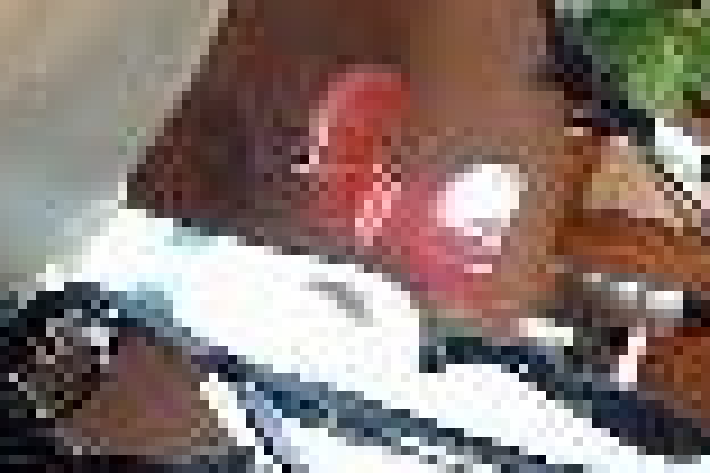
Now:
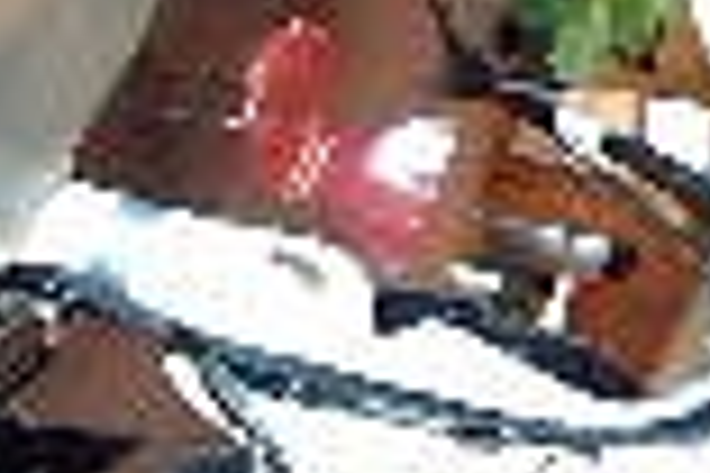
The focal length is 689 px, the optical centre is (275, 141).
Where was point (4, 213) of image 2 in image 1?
[60, 236]
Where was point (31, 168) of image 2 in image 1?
[88, 191]
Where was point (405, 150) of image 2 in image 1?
[470, 198]
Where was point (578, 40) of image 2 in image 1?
[649, 82]
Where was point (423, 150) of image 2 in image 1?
[488, 198]
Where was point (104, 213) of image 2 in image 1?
[158, 239]
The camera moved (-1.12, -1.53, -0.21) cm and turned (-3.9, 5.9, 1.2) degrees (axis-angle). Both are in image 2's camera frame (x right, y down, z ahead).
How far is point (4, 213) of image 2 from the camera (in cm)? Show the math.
Same point in image 1: (60, 236)
Lens distortion: too large to triangulate
Estimated depth ≈ 47.0 cm
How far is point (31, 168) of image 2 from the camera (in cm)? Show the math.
Same point in image 1: (88, 191)
Lens distortion: too large to triangulate
Estimated depth ≈ 48.8 cm
